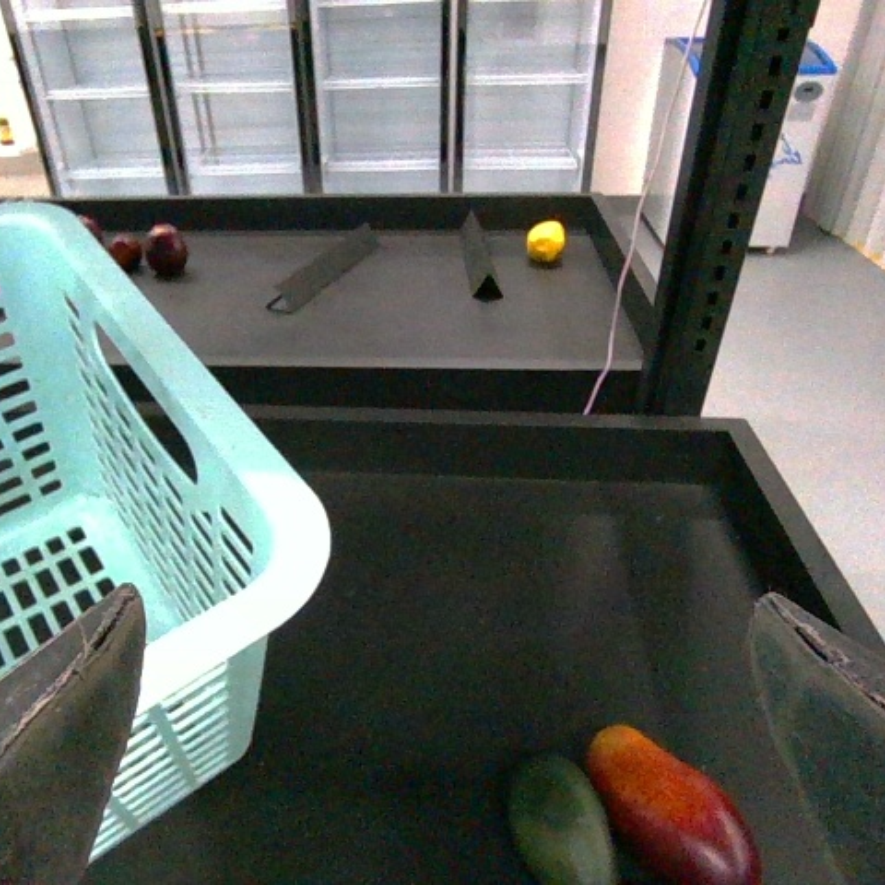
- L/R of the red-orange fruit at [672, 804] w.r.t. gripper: right
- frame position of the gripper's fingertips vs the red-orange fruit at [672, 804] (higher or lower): higher
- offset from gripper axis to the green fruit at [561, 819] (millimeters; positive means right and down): (96, 337)
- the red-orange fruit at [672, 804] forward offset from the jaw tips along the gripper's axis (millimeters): 196
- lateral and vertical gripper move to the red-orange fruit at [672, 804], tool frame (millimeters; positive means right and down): (162, 331)
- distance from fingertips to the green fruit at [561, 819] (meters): 0.399
